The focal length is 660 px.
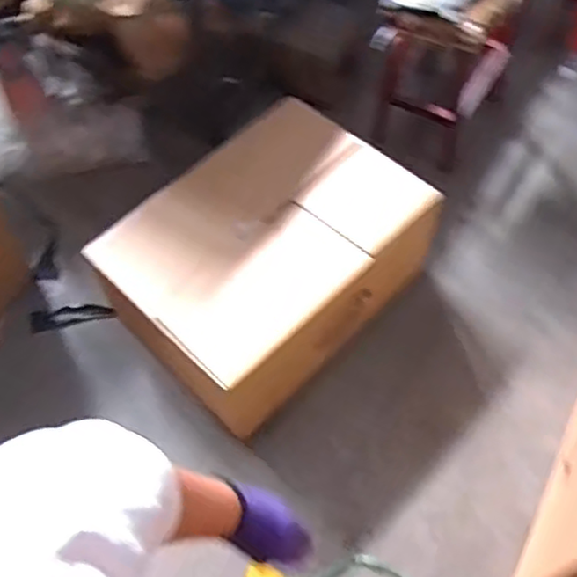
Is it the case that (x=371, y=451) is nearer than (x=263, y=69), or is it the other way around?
(x=371, y=451)

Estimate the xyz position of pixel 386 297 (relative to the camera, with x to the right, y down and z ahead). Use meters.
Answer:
(0.227, 0.020, 1.548)

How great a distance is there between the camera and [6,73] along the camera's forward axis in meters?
1.962

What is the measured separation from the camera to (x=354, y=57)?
1991 mm

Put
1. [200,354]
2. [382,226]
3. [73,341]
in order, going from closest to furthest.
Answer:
[200,354] → [382,226] → [73,341]

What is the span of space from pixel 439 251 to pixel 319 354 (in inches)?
20.09

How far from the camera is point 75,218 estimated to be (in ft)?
5.864

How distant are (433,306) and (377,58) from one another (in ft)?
2.386

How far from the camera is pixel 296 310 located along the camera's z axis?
4.389 ft

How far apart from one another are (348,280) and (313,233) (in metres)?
0.129

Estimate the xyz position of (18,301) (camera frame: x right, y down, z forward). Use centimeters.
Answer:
(-69.8, 3.2, 169.4)

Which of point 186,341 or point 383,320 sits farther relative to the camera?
point 383,320

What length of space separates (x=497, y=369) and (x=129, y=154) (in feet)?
4.129

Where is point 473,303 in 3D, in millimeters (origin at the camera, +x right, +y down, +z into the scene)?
(445, 34, 1614)

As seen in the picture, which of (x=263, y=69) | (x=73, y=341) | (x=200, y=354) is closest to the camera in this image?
(x=200, y=354)

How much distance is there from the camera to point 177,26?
195.5 cm

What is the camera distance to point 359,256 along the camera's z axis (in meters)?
1.399

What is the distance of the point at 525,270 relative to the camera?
1743 millimetres

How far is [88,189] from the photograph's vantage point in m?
1.790

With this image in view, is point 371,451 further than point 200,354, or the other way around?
point 371,451

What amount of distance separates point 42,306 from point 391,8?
115.8cm

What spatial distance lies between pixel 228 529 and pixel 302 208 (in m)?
0.964

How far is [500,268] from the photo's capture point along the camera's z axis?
1749mm
